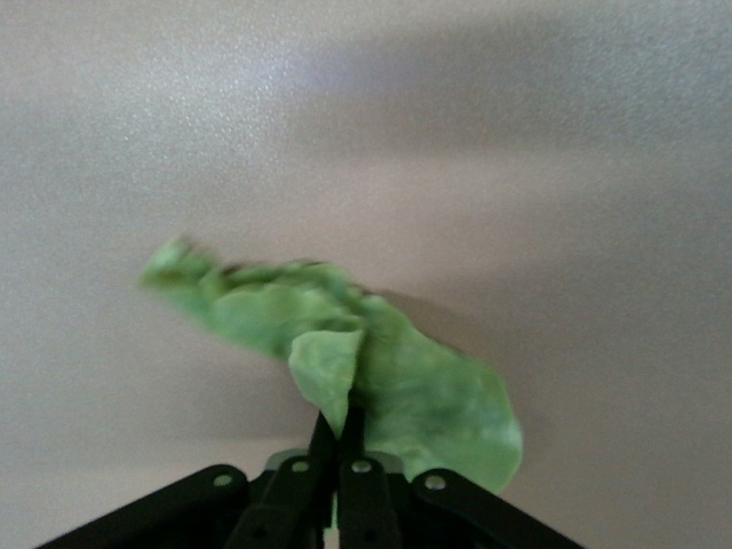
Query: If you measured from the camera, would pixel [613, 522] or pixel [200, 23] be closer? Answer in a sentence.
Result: Between pixel [613, 522] and pixel [200, 23], the one that comes first in depth is pixel [200, 23].
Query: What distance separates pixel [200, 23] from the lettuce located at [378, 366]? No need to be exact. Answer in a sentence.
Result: In the real scene, pixel [200, 23] and the lettuce located at [378, 366] are separated by 12 centimetres, point to point.
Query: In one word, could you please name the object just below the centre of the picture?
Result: Leaf
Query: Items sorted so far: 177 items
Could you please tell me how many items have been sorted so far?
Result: So far, 177 items have been sorted.
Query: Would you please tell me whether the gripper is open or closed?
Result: Mostly closed
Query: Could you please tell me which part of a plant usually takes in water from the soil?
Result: The roots
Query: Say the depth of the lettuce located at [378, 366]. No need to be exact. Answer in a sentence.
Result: The range from the camera to the lettuce located at [378, 366] is 15 centimetres.
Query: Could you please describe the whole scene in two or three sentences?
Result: A black gripper at the bottom of the picture is pinching a crumpled green leaf that looks like lettuce. Behind it is a plain, slightly shiny greyish-beige surface with soft shadows and a bright patch near the top left. The image is a little blurry.
